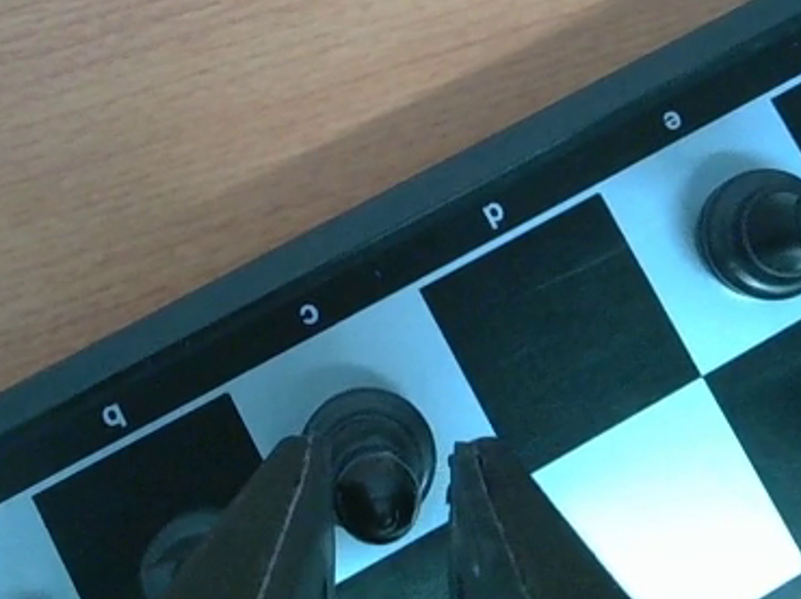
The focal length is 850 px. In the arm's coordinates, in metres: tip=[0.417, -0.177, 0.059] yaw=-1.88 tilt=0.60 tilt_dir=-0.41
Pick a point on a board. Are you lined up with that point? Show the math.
Board: at (529, 295)
Going straight down, the gripper lands at: (386, 473)
Error right in the image ≈ 0.022 m
Error up in the image ≈ 0.024 m
Image right, in the arm's axes = (cos(yaw), sin(yaw)) = (cos(-1.88), sin(-1.88)) = (-0.304, -0.953)
Image up, in the arm's axes = (-sin(yaw), cos(yaw)) = (0.953, -0.304)
Move = error right × image right + error up × image up = 0.022 × (-0.304, -0.953) + 0.024 × (0.953, -0.304) = (0.016, -0.028) m
Goal = tip + move = (0.417, -0.177) + (0.016, -0.028) = (0.433, -0.205) m
Length of the move = √(0.016² + (-0.028)²) = 0.032 m
Lined up (within 0.02 m)? 0.032 ≥ 0.02, so no
